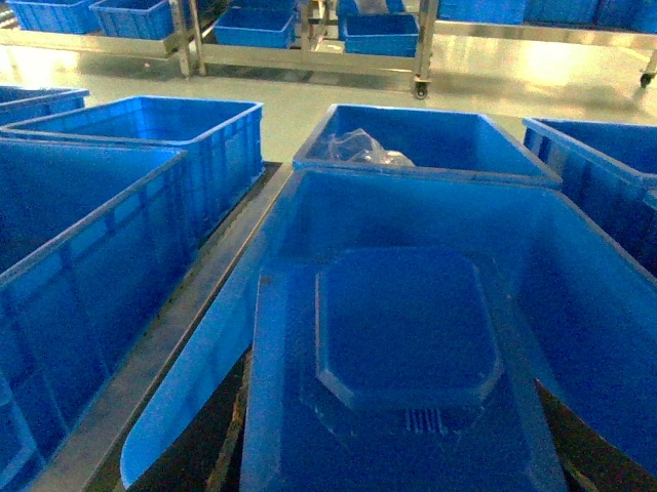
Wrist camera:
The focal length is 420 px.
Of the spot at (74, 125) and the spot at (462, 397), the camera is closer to the spot at (462, 397).
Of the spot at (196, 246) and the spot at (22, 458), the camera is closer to the spot at (22, 458).
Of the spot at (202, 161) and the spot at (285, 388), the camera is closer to the spot at (285, 388).
